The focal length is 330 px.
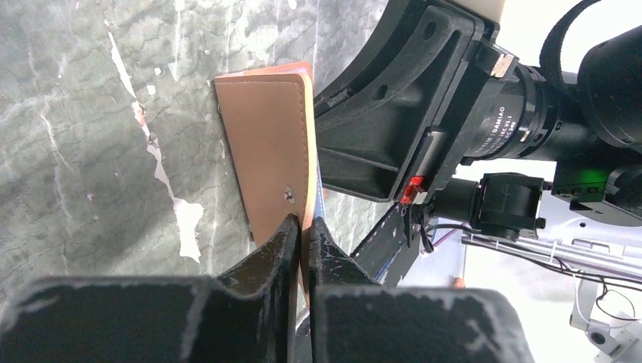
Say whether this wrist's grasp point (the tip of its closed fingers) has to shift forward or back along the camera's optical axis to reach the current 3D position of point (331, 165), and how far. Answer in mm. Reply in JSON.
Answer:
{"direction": "forward", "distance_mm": 35}

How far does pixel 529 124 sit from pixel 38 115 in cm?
22.3

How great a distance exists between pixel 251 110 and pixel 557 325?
1066 mm

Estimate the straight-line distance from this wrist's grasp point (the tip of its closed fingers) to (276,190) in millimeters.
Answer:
22

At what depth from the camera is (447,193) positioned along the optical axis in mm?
462

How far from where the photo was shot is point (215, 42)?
167 mm

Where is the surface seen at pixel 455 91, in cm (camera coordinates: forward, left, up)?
(15.8, -6.6, 4.4)

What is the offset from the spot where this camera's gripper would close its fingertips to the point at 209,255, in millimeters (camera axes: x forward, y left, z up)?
(36, 57, -23)

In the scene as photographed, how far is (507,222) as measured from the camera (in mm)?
402

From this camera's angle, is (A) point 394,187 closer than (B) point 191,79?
No

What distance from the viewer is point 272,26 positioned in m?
0.20

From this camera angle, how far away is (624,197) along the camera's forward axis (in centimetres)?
19.6

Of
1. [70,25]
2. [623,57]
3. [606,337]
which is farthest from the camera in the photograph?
[606,337]

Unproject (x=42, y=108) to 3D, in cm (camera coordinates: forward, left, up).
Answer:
(11.5, 9.9, 2.7)

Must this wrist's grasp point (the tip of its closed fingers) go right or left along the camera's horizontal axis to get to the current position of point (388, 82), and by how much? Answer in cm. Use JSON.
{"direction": "right", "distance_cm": 3.8}

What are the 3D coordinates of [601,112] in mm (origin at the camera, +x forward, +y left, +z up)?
(158, -138, 35)

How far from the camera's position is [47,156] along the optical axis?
118 mm

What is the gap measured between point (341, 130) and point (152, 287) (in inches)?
5.74

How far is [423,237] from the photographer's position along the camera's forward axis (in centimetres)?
42.5

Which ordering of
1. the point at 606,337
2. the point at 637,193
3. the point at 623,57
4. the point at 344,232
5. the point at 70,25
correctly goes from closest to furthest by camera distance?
the point at 70,25
the point at 623,57
the point at 637,193
the point at 344,232
the point at 606,337

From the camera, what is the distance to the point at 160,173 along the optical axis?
155 millimetres

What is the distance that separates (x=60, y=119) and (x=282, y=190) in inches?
3.55

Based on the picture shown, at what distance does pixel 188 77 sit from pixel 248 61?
1.60 inches

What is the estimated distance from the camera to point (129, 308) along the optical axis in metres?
0.03

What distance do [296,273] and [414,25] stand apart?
0.431 feet

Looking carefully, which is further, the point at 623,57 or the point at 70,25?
the point at 623,57
